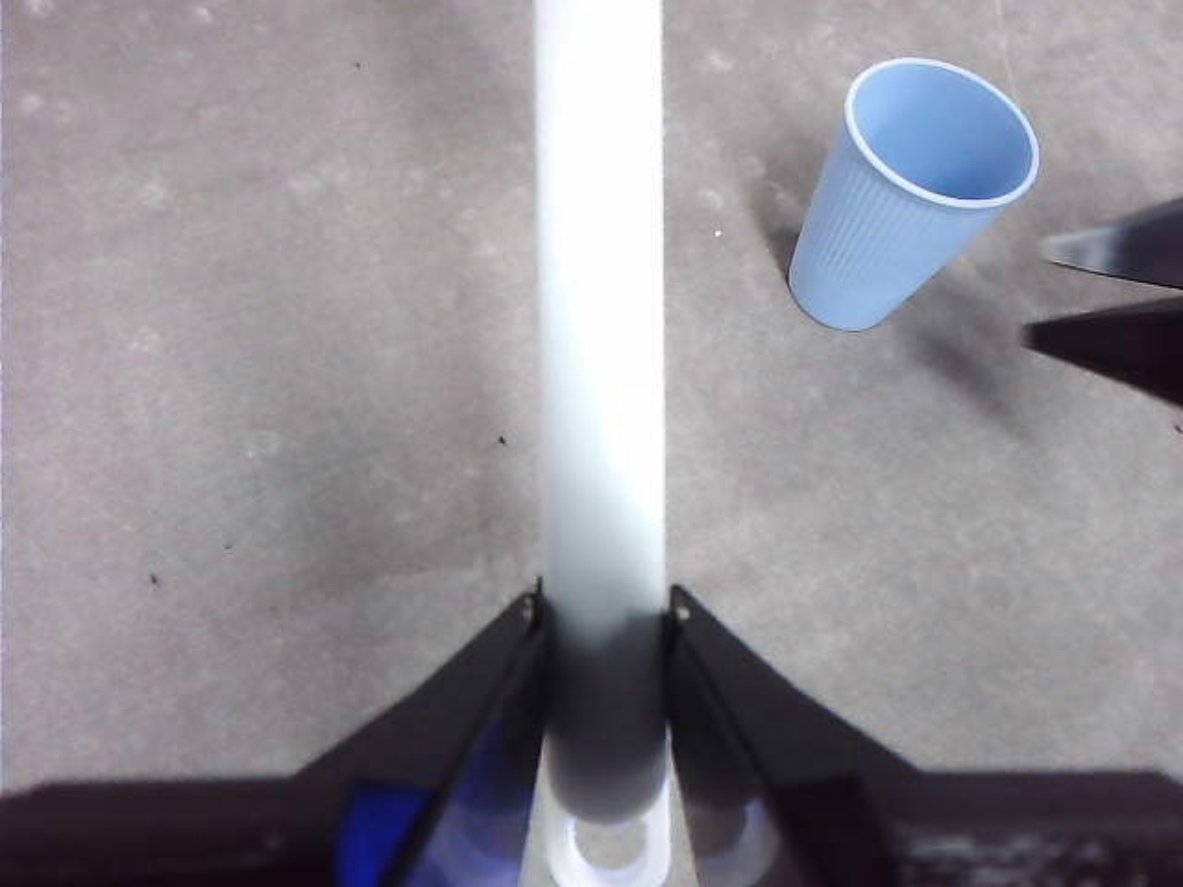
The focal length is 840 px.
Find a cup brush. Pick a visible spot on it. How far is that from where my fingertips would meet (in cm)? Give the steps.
Where the fingertips would meet: at (604, 614), depth ≈ 13.3 cm
Cup brush: at (597, 335), depth ≈ 11.4 cm
Forward = object depth - fingertip depth = 11.4 - 13.3 = -1.9 cm
Right of the fingertips ≈ -0.1 cm
Down from the fingertips ≈ -4.2 cm
Distance = √(forward² + right² + down²) = √((-1.9)² + (-0.1)² + (-4.2)²) = 4.6 cm
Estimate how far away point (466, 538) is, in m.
0.353
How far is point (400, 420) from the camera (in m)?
0.374
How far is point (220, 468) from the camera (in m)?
0.351
